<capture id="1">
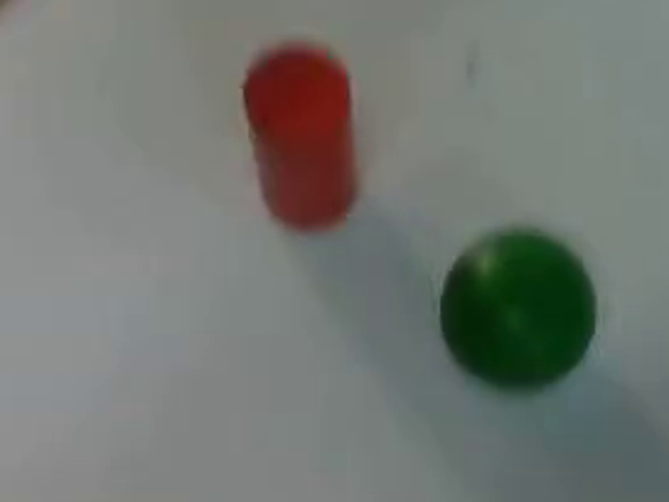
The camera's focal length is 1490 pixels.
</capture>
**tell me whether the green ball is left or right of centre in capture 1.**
right

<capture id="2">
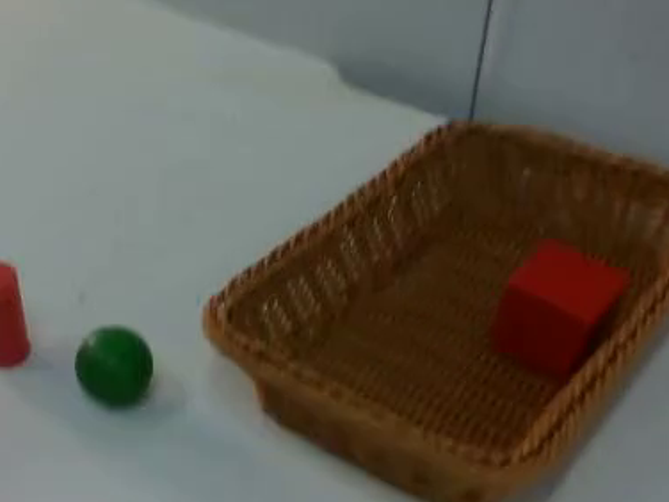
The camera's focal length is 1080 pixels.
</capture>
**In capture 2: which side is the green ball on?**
left

